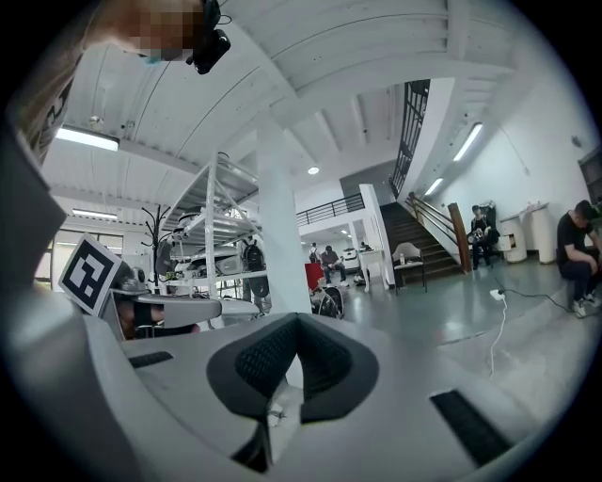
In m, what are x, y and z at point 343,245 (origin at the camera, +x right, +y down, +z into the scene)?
(1.985, 0.238, 6.418)

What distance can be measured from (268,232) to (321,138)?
17.873ft

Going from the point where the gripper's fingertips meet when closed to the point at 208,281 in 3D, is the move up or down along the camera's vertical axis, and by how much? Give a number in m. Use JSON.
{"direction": "down", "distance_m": 0.169}

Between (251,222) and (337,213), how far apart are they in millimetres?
5567

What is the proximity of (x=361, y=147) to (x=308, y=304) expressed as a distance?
6.930 m

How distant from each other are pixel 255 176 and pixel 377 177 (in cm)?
601.2

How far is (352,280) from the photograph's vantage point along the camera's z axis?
3706mm

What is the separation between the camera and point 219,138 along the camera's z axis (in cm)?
149.1

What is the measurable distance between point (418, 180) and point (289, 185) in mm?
3625

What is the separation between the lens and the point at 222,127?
1341 millimetres

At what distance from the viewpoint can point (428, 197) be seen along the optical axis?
3.564 meters

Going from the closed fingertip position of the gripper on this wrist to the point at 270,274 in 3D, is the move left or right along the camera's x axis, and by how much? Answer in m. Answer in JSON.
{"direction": "left", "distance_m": 0.218}

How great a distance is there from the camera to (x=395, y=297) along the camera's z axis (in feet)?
5.613

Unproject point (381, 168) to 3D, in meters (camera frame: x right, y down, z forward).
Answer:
(3.517, -3.153, 5.339)

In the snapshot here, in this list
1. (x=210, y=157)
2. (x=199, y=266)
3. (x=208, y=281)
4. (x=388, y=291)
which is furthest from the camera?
(x=388, y=291)

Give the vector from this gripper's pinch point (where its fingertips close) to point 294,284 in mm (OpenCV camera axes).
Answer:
(-38, 279, 921)

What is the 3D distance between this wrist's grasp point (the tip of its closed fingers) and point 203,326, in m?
1.261

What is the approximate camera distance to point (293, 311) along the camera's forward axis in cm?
95.7

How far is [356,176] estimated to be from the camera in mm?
5866

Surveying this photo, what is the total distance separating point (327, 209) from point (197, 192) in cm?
577.8

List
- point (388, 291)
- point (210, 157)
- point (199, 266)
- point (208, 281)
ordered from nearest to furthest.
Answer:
point (208, 281) → point (199, 266) → point (210, 157) → point (388, 291)

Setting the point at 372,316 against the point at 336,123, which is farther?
the point at 336,123

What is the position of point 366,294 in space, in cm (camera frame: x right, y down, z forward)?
(112.8, 93.3, 223.7)

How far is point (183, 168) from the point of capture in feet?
5.318

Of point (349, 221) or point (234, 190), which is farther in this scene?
point (349, 221)

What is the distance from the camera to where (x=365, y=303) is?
1.796m

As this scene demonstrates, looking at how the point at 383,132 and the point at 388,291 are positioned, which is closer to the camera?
the point at 388,291
